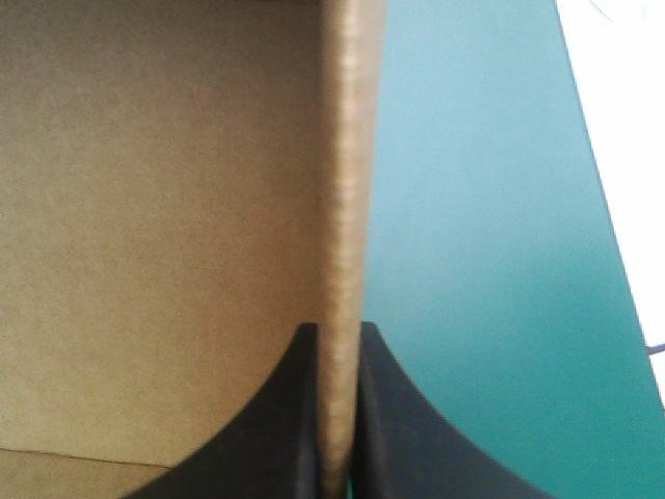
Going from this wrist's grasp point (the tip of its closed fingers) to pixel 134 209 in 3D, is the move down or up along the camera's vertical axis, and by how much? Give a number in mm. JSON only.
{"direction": "up", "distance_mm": 37}

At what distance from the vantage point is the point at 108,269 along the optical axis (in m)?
0.177

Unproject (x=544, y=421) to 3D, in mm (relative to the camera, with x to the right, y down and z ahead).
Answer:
(126, 116, 305)

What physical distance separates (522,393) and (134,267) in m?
0.235

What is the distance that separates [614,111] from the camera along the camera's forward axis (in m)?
0.341

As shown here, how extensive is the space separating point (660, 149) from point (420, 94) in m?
0.179

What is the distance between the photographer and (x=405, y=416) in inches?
3.16

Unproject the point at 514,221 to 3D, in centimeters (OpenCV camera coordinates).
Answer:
(10.7, -0.2, 30.1)

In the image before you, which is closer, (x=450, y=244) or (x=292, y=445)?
(x=292, y=445)

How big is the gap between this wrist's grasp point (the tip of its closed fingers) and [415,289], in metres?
0.179

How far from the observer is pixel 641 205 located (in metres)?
0.348

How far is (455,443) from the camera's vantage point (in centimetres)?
7.3

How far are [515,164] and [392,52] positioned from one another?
9.6 cm

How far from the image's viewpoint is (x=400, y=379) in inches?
3.64

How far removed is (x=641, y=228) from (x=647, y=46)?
120mm

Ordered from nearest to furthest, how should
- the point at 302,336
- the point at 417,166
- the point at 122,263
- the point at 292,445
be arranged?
the point at 292,445 → the point at 302,336 → the point at 122,263 → the point at 417,166

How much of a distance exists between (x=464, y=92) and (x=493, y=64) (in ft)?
0.075

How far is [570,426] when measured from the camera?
307 millimetres

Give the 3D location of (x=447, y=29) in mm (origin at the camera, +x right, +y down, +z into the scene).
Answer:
(66, -111, 293)

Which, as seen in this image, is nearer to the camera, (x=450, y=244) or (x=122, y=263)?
(x=122, y=263)

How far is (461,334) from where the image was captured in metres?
0.299

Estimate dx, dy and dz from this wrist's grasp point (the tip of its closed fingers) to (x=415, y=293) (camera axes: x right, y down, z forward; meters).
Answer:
(0.047, 0.007, 0.173)

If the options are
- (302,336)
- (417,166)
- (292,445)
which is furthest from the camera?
(417,166)

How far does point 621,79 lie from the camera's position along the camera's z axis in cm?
34.0

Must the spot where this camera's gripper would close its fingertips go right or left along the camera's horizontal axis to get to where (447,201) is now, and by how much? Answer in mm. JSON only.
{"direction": "right", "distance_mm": 65}

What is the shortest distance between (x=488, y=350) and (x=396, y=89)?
160 millimetres

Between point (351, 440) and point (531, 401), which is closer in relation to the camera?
point (351, 440)
